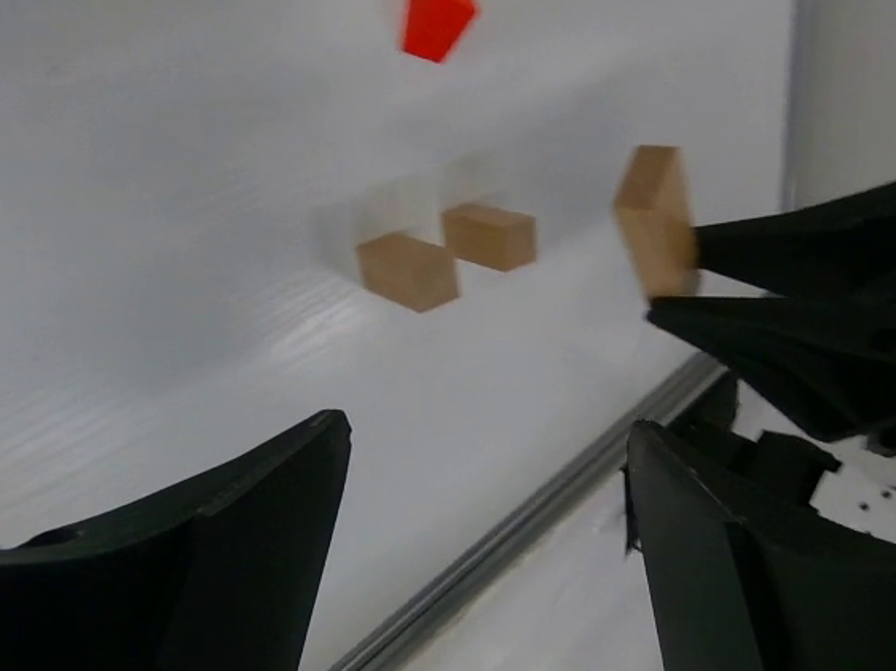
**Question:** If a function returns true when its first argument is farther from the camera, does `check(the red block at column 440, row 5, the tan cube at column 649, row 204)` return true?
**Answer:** yes

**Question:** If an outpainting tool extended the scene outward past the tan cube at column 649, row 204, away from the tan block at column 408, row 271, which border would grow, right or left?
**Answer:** right

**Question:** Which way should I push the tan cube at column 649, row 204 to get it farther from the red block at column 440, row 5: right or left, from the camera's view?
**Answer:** right

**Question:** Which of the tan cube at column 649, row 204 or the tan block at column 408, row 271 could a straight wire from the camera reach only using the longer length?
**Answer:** the tan block

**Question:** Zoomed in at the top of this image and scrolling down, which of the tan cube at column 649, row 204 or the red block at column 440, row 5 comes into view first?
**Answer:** the red block

